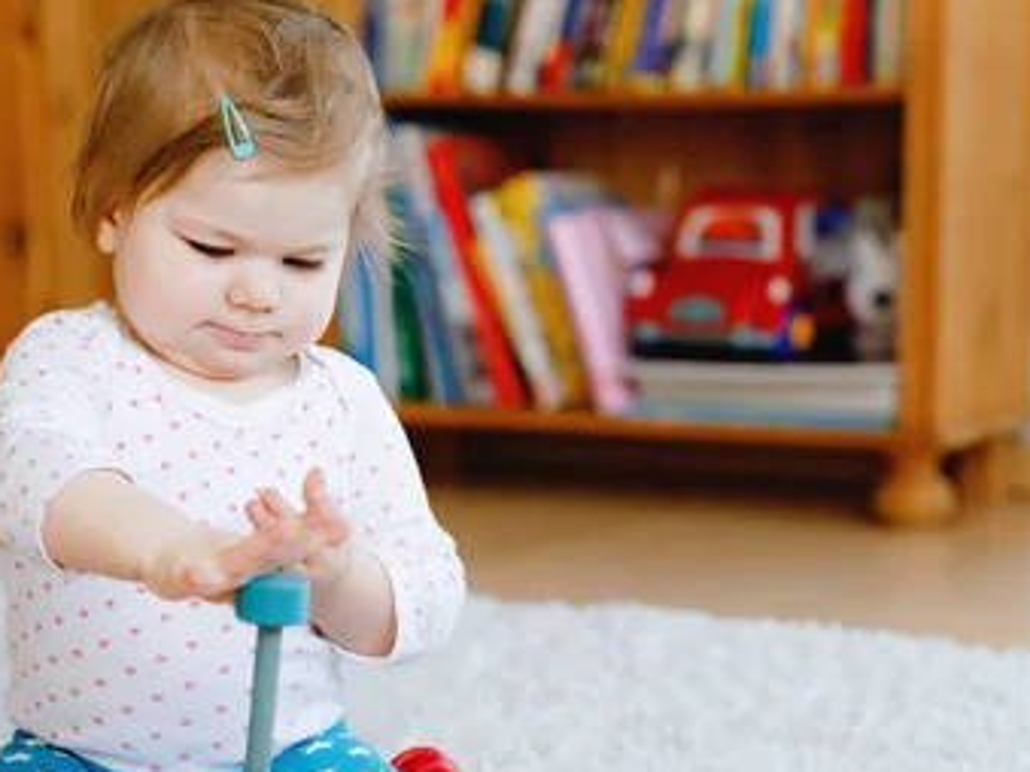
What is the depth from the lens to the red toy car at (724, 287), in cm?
238.9
